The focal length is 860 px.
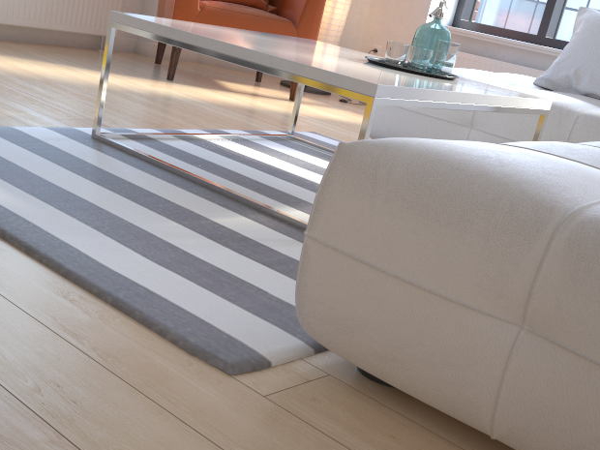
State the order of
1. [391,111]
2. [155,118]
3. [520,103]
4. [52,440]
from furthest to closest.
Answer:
[391,111] > [155,118] > [520,103] > [52,440]

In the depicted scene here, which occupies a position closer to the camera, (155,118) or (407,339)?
(407,339)

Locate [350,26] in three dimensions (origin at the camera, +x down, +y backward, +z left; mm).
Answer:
(-1410, -6199, -356)

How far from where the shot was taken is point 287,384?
1453 millimetres

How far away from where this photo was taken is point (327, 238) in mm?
1466

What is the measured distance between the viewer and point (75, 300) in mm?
1586

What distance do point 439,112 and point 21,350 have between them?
2.70 metres

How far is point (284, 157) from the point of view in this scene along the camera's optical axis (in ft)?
11.0

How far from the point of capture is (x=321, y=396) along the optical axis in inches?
56.7

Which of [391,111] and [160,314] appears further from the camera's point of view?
[391,111]

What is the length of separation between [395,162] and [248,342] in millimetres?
424

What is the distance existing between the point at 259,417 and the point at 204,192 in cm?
131

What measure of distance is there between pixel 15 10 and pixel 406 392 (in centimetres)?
430

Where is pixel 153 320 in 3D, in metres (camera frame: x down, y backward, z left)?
(0.18, -1.55, 0.27)

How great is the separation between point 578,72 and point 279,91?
206 cm

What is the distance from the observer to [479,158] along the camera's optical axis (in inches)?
55.6

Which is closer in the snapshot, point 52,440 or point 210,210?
point 52,440

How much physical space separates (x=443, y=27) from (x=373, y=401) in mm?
1881

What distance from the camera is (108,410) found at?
1.23m

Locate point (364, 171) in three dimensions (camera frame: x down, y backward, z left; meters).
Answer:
(-0.09, -1.43, -0.10)

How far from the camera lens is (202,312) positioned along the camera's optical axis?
5.38 feet

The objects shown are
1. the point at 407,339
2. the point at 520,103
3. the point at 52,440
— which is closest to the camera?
the point at 52,440

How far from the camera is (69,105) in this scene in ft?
11.5
